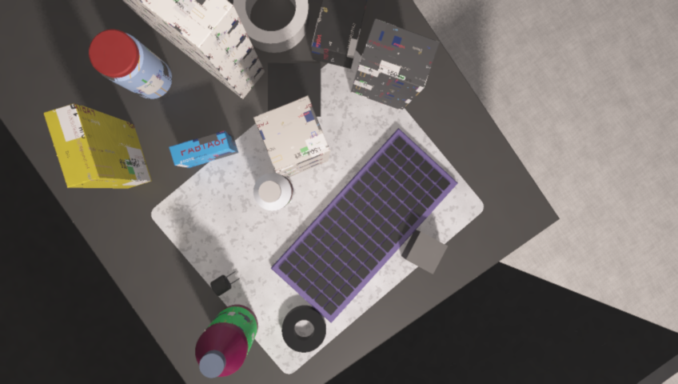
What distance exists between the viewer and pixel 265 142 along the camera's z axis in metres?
0.558

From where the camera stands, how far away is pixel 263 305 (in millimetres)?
763

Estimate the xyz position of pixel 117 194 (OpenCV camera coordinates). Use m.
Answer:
(-0.350, 0.004, 0.755)

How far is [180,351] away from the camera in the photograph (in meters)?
0.759

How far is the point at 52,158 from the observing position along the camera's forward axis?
751 mm

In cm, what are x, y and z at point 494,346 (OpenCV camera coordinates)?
(31.5, 31.2, 96.5)

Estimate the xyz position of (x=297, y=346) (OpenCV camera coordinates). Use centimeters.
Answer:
(-6.6, 24.1, 74.6)

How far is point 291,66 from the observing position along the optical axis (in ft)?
2.493

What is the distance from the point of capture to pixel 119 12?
0.754 meters

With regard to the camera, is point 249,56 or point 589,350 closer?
point 249,56

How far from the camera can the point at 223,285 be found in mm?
738

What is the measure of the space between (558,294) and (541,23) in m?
0.924

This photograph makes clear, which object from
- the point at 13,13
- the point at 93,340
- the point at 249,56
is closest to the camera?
the point at 249,56

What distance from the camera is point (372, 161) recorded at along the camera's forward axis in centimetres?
75.5

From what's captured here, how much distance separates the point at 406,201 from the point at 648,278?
1.198 m

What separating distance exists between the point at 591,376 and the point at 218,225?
613 millimetres

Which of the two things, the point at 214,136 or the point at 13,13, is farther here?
the point at 13,13

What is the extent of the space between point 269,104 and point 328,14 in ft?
0.544

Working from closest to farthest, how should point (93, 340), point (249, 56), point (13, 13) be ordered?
point (249, 56) < point (13, 13) < point (93, 340)

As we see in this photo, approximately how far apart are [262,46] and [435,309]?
91.0 cm

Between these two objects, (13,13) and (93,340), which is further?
(93,340)

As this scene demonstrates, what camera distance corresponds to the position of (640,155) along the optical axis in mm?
1521

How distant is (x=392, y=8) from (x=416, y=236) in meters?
0.368
